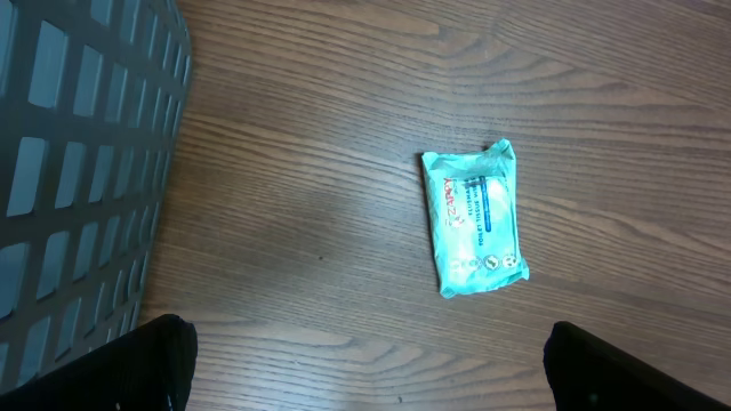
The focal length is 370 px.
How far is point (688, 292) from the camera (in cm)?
36.9
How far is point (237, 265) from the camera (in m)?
0.318
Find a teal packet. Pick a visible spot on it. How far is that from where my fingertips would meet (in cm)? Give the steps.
Where the fingertips would meet: pixel (364, 338), depth ≈ 9.5 cm
Teal packet: pixel (471, 178), depth ≈ 31.0 cm
Forward = object depth − fingertip depth = 31.0 − 9.5 = 21.5 cm
Right of the fingertips ≈ 8.7 cm
Down from the fingertips ≈ -5.7 cm
Total distance = √(forward² + right² + down²) = √(21.5² + 8.7² + (-5.7)²) = 23.9 cm
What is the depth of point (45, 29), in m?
0.112
